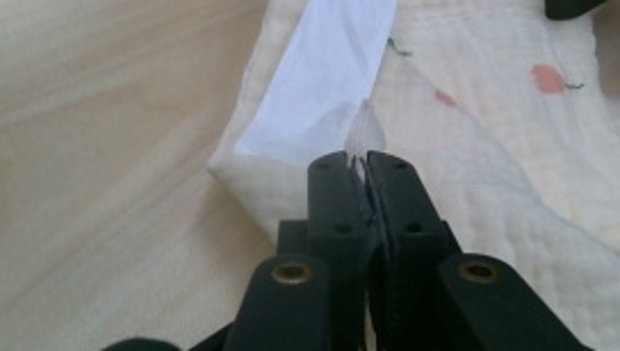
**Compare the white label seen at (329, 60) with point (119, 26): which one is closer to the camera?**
white label seen at (329, 60)

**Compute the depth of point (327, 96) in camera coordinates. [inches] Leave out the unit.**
5.5

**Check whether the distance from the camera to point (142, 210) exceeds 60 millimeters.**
Yes.

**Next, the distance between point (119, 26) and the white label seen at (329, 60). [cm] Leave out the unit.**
8.1

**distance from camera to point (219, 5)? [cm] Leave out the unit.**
19.6

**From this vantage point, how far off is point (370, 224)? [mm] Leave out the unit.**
87

